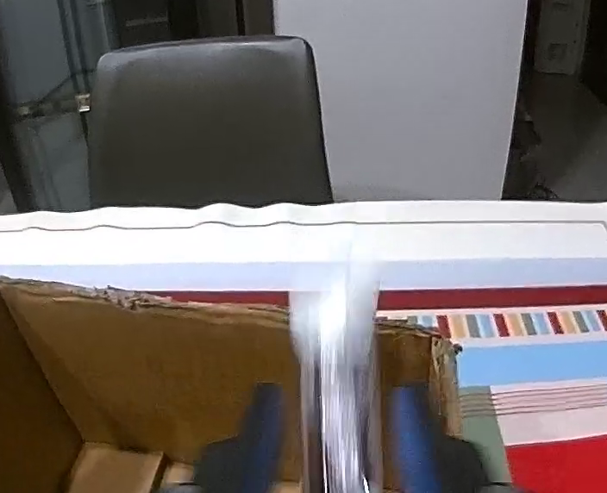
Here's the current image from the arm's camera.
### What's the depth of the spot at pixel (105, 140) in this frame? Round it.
81 centimetres

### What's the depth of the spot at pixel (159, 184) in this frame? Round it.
82 centimetres

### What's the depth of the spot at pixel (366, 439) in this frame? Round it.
11 centimetres

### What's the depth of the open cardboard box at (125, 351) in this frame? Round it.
25 centimetres

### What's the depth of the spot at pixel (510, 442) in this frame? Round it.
32 centimetres

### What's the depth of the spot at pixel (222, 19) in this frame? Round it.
125 centimetres

